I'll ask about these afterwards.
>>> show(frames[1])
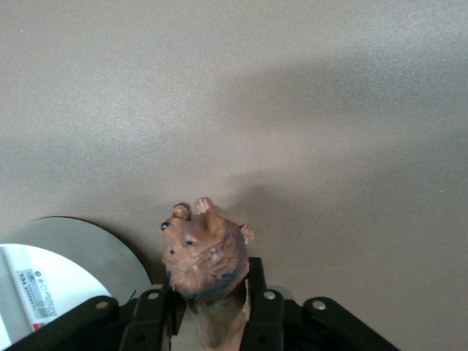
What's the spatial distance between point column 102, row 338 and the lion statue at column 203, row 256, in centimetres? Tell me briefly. It comes to 4.9 cm.
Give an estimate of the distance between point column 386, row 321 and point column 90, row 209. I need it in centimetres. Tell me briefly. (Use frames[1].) It comes to 20.7 cm.
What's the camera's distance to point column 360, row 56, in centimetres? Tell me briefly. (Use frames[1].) The camera is 14.7 cm from point column 360, row 56.
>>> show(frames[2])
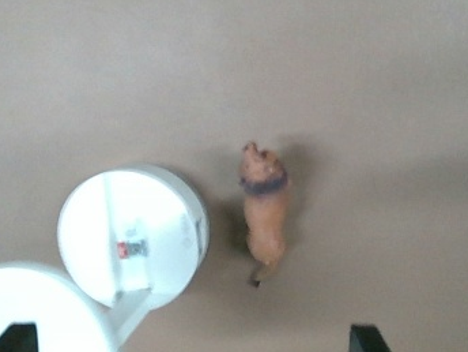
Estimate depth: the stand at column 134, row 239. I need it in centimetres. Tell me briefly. Looks like 42.6 cm.
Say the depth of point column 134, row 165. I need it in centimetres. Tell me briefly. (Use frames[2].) I'd say 43.8 cm.
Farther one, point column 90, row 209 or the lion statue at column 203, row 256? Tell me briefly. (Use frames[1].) I'd go with point column 90, row 209.
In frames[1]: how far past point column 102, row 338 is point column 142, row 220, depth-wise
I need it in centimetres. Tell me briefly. Approximately 7.6 cm.
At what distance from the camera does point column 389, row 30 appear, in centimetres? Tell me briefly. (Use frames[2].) It's 39.7 cm away.
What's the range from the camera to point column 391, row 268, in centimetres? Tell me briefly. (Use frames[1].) 17.5 cm, roughly.
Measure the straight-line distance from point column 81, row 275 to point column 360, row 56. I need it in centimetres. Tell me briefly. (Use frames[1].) Best guess: 19.0 cm.
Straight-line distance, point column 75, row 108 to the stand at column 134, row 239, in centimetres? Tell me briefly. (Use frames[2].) Straight line: 12.4 cm.
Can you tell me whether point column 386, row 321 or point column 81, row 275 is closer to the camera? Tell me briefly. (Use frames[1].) I'd say point column 81, row 275.
